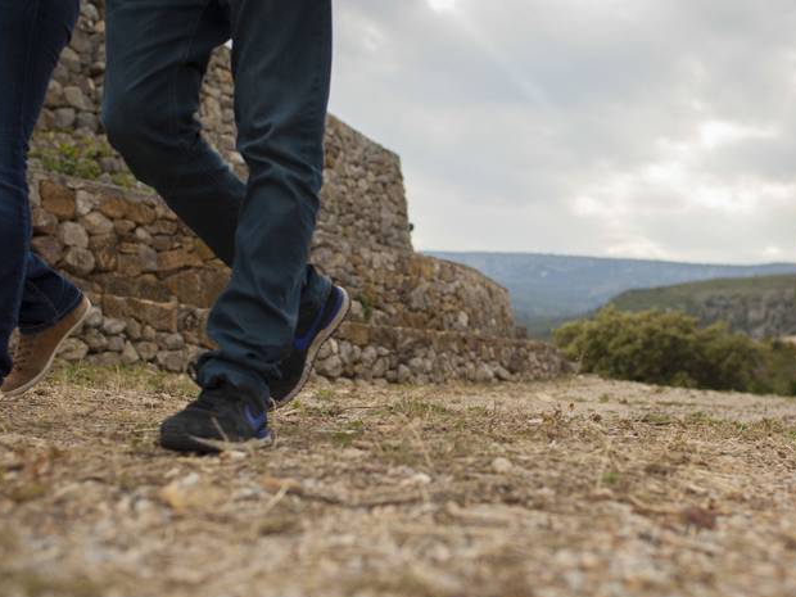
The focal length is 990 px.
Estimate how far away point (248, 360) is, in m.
1.656
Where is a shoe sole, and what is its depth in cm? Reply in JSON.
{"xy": [317, 348], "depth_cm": 183.4}
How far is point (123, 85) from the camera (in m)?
1.663
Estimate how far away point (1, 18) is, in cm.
169.3
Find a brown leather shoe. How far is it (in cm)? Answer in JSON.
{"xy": [40, 352], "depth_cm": 190.1}
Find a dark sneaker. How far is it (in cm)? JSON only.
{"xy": [310, 344], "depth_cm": 181.3}
